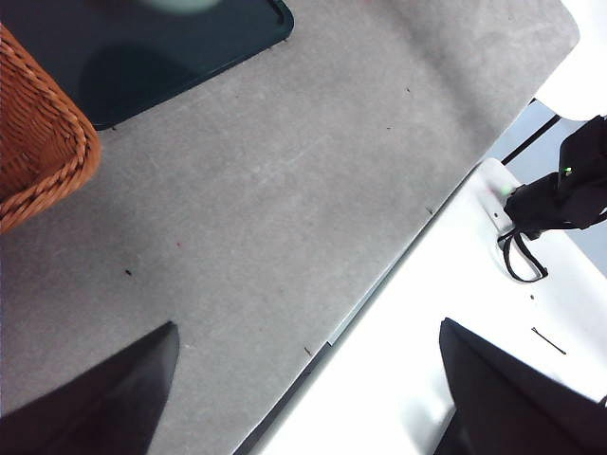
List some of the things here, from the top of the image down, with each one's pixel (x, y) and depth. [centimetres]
1. dark green tray: [117, 60]; 37.4 cm
2. brown wicker basket: [49, 149]; 29.7 cm

